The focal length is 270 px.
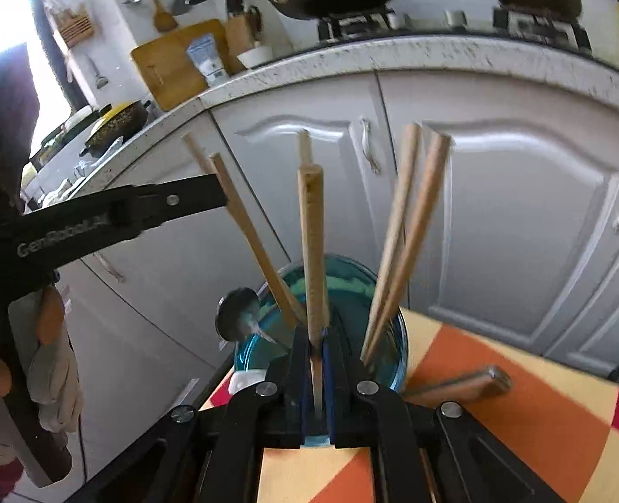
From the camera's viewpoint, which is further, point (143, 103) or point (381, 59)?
point (143, 103)

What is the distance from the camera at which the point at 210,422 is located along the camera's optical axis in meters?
0.063

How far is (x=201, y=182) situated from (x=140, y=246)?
21.15 inches

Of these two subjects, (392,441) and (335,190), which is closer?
(392,441)

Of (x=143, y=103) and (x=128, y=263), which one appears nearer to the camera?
(x=128, y=263)

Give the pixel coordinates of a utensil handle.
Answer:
(460,386)

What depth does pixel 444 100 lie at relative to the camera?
293mm

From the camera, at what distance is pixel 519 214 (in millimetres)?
334

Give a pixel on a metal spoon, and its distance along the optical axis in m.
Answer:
(237, 315), 0.170 m

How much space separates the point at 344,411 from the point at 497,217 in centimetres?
44.0

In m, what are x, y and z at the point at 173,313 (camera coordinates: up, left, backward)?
(-0.164, 0.369, -0.653)

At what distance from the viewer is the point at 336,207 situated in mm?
614

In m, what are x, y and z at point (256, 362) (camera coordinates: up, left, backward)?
(-0.082, 0.040, -0.186)

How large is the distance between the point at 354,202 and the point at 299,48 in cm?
77.8

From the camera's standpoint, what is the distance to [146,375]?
604 mm

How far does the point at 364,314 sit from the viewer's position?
19.3cm

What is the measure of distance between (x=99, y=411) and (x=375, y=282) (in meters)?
0.816

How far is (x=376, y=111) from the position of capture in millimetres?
372

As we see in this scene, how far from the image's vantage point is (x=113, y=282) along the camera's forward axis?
50.2 cm

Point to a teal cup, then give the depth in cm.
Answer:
(394, 350), 14.9 cm
